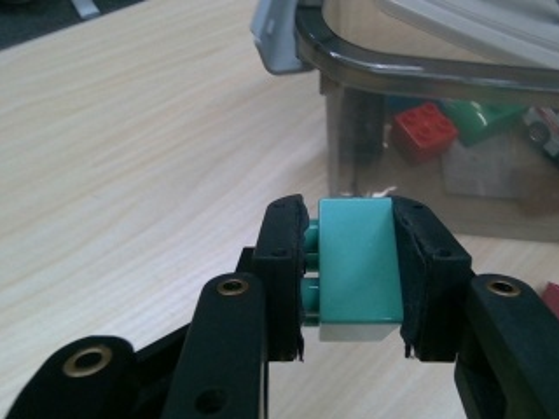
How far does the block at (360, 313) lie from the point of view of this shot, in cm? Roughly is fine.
9 cm.

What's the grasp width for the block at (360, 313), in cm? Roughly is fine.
2 cm.

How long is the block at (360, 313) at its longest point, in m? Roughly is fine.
0.04 m.

